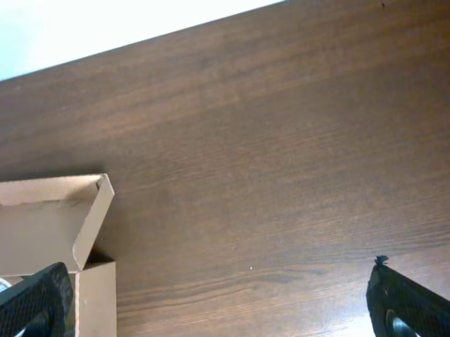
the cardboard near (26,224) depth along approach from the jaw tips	28.0 cm
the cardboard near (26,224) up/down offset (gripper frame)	down by 17.9 cm
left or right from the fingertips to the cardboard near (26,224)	left
